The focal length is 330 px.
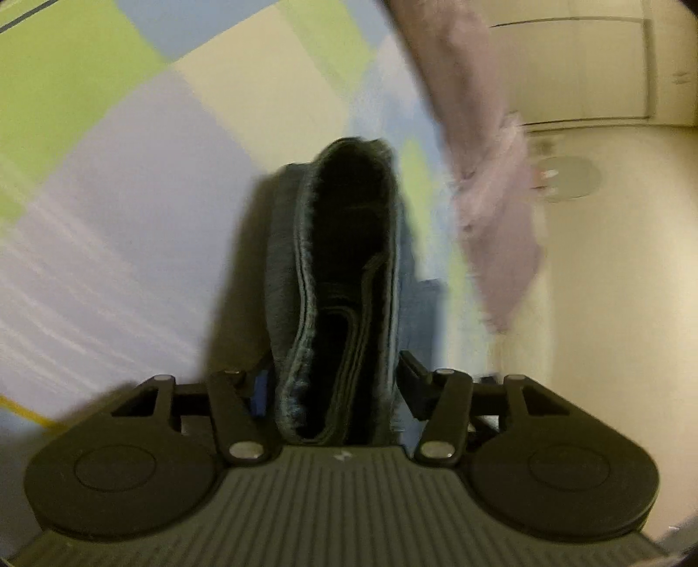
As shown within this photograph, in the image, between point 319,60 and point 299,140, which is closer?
point 299,140

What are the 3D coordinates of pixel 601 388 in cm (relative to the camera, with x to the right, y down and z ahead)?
(116.0, 49.6, 104.7)

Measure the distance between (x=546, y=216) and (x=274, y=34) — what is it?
1.87 metres

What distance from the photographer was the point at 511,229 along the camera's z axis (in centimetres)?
86.5

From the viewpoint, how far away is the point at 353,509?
0.04 metres

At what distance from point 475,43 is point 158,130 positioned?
66.4 cm

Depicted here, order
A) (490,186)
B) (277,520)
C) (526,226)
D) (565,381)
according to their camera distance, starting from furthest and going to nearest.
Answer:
(565,381), (526,226), (490,186), (277,520)

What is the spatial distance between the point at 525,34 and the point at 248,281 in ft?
7.63

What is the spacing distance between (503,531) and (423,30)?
678mm

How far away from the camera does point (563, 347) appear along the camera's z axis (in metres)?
1.22

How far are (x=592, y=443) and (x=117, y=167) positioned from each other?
176 mm

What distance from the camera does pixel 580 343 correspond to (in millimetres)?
1193

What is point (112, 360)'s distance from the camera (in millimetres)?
96

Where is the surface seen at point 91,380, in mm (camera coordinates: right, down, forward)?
(-89, 36, 86)

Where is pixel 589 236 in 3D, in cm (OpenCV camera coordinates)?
(139.2, -23.2, 143.9)

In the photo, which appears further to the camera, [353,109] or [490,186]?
[490,186]

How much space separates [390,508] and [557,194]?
7.063 ft

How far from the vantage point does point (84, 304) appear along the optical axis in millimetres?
89

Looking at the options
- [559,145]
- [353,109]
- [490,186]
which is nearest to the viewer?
[353,109]

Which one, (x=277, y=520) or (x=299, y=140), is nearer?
(x=277, y=520)

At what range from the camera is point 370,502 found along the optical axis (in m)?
0.05

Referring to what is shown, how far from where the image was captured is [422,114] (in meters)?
0.53

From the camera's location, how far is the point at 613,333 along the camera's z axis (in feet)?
3.76
